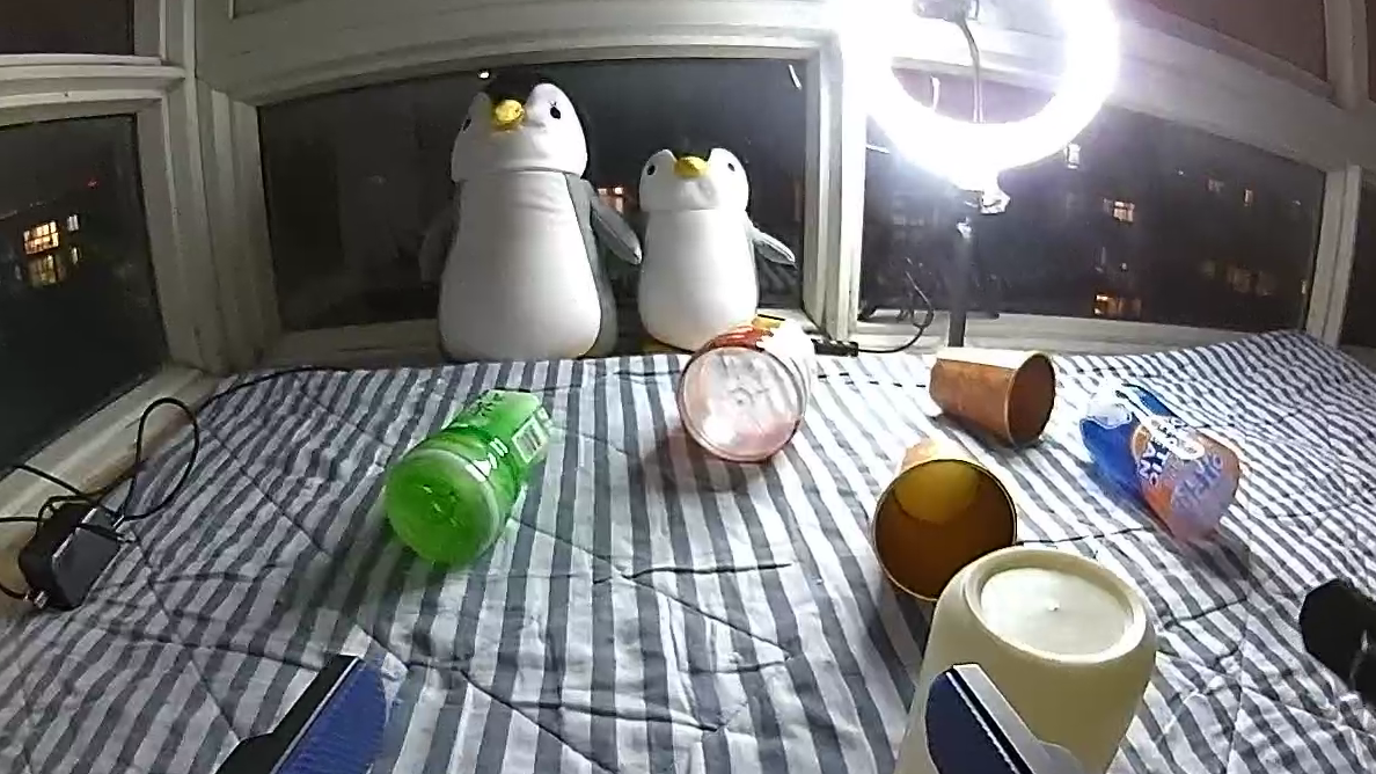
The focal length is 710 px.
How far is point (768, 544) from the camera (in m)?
0.391
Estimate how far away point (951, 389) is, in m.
0.525
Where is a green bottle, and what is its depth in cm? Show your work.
Position in the image: (451, 493)
Endpoints: (438, 432), (508, 516)
Size in the image = sqrt((508 - 438)^2 + (516 - 432)^2) = 109 px
True size: about 5.9 cm
Depth = focal length * true size / size in the image = 710 * 5.9 / 109 = 38.4 cm
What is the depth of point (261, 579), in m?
0.354
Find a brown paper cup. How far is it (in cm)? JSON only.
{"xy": [978, 388], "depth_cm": 49.8}
